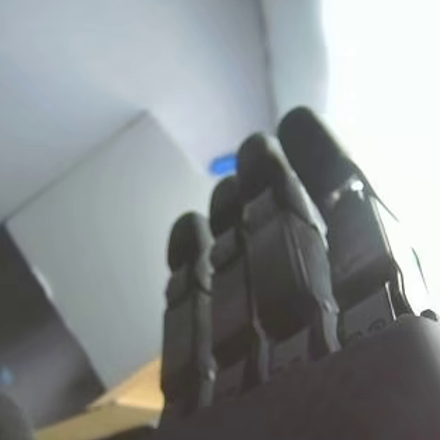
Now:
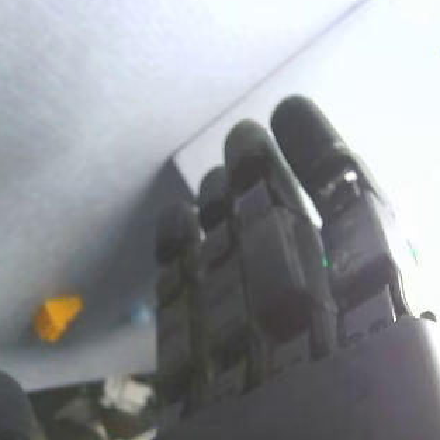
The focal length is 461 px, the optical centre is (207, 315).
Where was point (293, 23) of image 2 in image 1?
[83, 133]
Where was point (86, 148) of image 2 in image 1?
out of view
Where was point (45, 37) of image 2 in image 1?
out of view
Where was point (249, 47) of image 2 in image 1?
[51, 147]
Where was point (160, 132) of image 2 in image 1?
out of view
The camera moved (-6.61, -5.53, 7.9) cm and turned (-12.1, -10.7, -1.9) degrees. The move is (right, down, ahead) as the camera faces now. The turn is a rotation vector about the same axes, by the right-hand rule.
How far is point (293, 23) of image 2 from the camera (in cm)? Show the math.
In image 1: (83, 133)
Lens distortion: small
With the camera's turn undone = (83, 133) rotated by (12.1, 10.7, 1.9) degrees = (172, 14)
Disparity in x = 172 − 293 = -121 px
Pixels from centre = 172 − 207 = -35 px
Depth = (focal length × move right − pixels from centre × move ahead) ÷ disparity = (461 × (-6.61) − (-35) × 7.9) ÷ (-121) = (-3047.21 − (-276.5)) ÷ (-121) = -2770.71 ÷ (-121) = 22.9 cm
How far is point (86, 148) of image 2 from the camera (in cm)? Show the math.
In image 1: out of view, so can't triangulate
Estimated depth ≈ 23.8 cm
